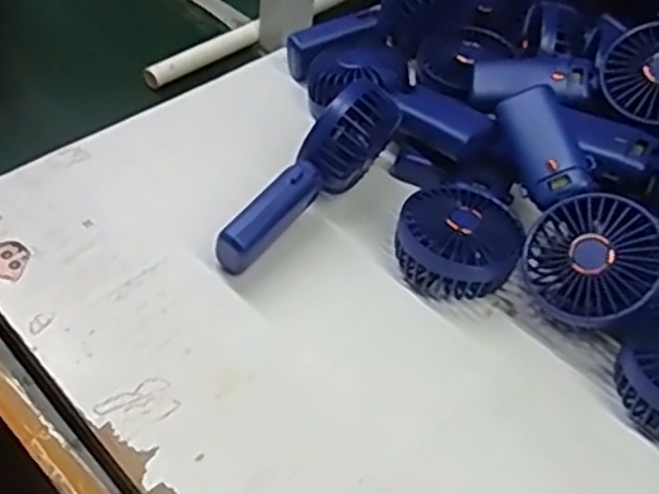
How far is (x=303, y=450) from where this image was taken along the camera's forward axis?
18.22 inches

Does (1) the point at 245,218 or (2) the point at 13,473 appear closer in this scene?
(1) the point at 245,218

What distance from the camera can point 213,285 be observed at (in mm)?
543

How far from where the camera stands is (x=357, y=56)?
665 millimetres

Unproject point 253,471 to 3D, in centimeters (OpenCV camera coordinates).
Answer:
(-4.5, 13.2, 45.0)

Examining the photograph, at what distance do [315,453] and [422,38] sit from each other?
423 millimetres

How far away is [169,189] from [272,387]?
0.641ft

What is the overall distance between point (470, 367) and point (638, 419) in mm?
106

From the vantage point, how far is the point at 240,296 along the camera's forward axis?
0.54m

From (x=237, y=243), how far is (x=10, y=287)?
162 millimetres

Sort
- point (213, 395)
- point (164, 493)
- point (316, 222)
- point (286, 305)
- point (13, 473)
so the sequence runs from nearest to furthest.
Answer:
point (164, 493), point (213, 395), point (286, 305), point (316, 222), point (13, 473)

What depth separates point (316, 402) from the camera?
1.602ft

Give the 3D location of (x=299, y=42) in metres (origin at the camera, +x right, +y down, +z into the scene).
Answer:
(-0.028, -0.184, 0.697)

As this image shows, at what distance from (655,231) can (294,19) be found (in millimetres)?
397

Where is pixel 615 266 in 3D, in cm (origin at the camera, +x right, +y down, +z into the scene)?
(18.6, 1.3, 51.9)

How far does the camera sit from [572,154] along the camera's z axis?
0.56m

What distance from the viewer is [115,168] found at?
0.61 metres

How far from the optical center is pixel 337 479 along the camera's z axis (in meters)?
0.45

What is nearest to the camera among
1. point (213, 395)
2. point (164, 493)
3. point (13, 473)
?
point (164, 493)

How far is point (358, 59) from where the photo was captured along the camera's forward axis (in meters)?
0.66

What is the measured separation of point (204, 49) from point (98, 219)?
0.25 metres

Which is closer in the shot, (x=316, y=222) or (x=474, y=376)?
(x=474, y=376)
